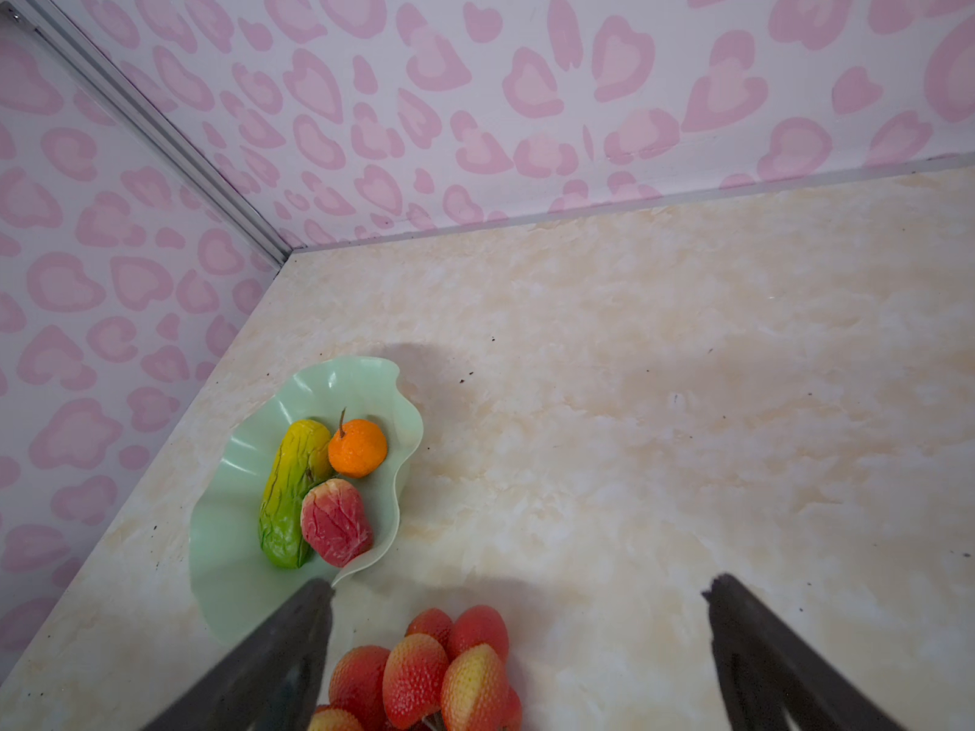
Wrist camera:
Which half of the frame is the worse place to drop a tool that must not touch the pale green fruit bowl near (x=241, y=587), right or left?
left
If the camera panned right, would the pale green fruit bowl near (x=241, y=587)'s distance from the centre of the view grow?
yes
